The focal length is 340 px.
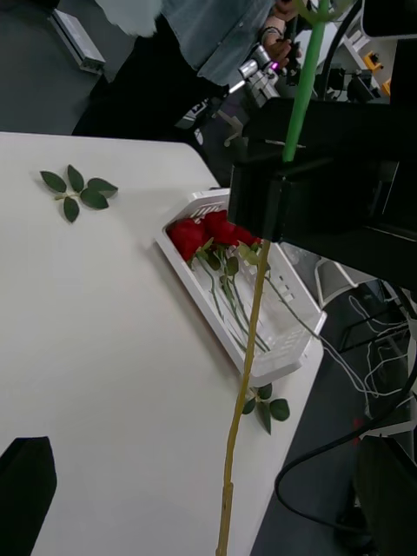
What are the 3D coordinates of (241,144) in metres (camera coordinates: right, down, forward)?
(0.379, -1.435, 3.646)

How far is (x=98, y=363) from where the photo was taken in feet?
1.49

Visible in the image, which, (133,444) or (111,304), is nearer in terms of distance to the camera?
(133,444)

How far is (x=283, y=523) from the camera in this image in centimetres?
173.6

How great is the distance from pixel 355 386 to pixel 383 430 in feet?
1.80

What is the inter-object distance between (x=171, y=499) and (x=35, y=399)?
0.22 meters

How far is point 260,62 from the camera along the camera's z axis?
1809mm

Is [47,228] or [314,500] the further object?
[314,500]

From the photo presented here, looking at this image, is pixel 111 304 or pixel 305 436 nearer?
pixel 111 304

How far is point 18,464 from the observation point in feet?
0.27

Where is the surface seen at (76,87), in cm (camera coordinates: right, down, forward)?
(-78.6, -115.2, 203.2)

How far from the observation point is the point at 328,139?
14.2cm

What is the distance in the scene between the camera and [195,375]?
0.57 meters

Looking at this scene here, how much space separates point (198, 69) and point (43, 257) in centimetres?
100.7

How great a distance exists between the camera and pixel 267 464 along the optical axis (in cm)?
59.3

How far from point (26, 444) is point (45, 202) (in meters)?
0.50

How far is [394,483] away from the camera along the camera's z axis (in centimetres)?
8.5

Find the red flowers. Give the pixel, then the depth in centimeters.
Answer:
[208,232], 67.8 centimeters
